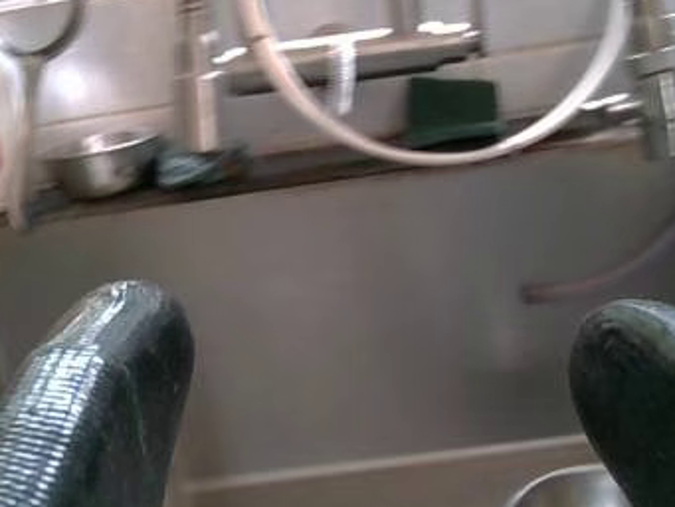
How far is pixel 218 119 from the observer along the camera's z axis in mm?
339

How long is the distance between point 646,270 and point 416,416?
18.8 cm

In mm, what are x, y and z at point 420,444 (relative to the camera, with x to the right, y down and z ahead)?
(61, 139, 575)

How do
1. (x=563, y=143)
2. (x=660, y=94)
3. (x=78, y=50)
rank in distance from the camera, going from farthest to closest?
(x=78, y=50) > (x=563, y=143) > (x=660, y=94)

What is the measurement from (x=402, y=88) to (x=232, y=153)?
0.124 m

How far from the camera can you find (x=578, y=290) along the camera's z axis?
53.4 cm

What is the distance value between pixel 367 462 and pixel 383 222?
0.183 m

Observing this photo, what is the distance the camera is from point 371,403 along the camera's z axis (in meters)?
0.565

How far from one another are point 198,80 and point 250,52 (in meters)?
0.177

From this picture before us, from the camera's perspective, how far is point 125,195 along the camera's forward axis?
0.532 m

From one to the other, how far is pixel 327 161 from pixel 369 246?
0.205ft

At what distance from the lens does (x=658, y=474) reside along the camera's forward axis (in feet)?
0.267

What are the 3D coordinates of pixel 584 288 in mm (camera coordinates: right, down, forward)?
(167, 23, 534)

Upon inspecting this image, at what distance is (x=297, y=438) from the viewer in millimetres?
575

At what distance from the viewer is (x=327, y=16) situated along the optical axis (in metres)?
0.538

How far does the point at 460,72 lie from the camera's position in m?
0.545

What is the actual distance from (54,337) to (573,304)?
49.9 centimetres

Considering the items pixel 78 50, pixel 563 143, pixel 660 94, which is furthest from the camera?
pixel 78 50

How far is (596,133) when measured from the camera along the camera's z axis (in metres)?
0.501

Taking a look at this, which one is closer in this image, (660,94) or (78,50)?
(660,94)

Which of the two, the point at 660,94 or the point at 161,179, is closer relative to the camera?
the point at 660,94

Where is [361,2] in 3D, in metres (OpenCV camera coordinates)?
(0.016, -0.166, 0.530)
